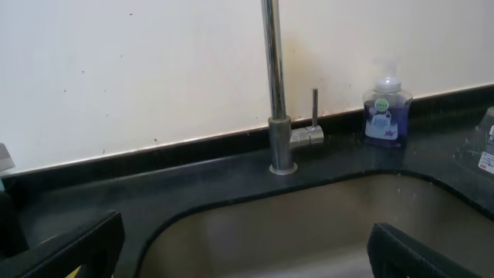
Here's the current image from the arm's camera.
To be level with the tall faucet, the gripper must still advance 30.1 centimetres.
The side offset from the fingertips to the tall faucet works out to 6.3 centimetres to the right.
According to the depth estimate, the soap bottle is 45.2 centimetres from the camera.
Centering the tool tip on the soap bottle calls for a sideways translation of 24.7 centimetres to the right.
